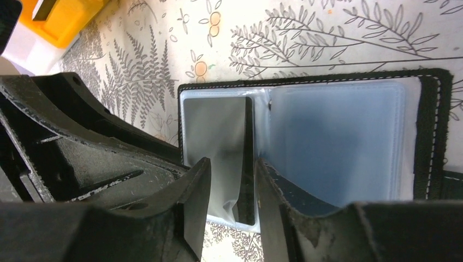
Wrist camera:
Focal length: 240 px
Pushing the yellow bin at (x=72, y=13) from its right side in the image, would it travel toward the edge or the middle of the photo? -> the edge
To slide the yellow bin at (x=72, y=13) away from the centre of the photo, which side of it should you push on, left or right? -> right
